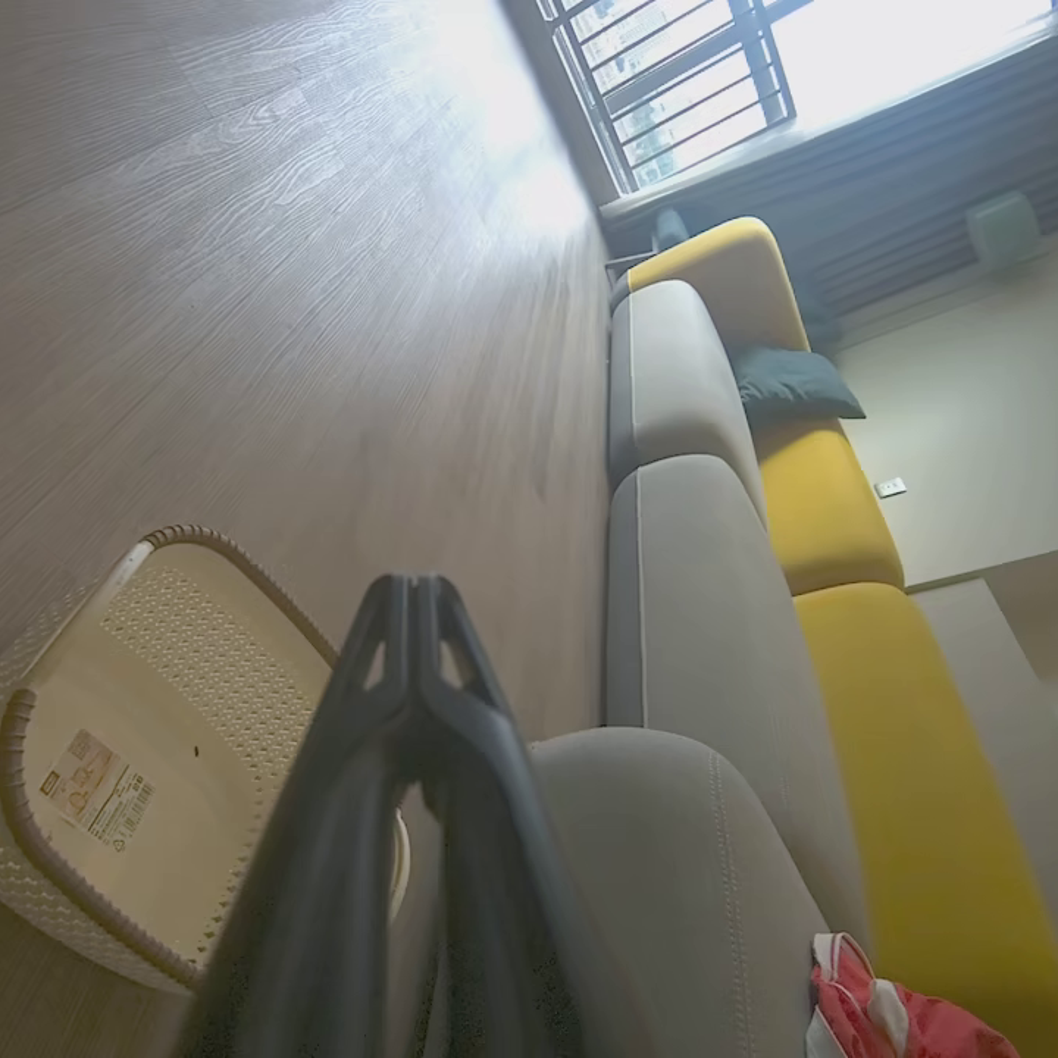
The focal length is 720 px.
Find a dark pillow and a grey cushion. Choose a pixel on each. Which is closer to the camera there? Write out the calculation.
Dark pillow: pixel (794, 387), depth ≈ 257.6 cm
Grey cushion: pixel (676, 416), depth ≈ 199.2 cm
Depths: 199.2 < 257.6
Closer to the camera: grey cushion
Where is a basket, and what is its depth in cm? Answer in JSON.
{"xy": [108, 758], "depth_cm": 53.1}
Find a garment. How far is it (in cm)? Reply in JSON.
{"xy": [879, 1019], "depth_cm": 60.3}
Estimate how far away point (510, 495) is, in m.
1.392
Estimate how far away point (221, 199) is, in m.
0.890
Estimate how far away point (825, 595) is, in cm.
200.4
